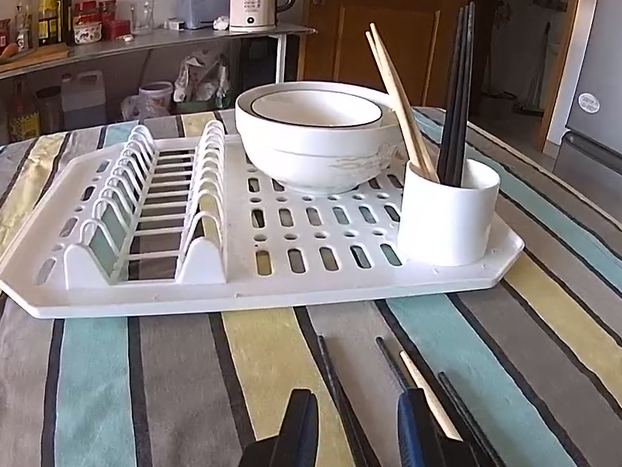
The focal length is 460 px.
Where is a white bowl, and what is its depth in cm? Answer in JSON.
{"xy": [327, 156], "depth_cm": 34.8}
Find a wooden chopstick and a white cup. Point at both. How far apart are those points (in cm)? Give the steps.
Wooden chopstick: pixel (414, 142), depth ≈ 32.7 cm
White cup: pixel (444, 220), depth ≈ 30.6 cm
Gap across the image ≈ 6.3 cm
Depth gap = 32.7 − 30.6 = 2.1 cm
Distance = √(gap across the image² + depth gap²) = √(6.3² + 2.1²) = 6.6 cm
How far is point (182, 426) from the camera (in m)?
0.21
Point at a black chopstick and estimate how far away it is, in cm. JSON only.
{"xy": [348, 416], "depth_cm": 22.5}
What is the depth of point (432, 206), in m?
0.30
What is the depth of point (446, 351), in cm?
27.2
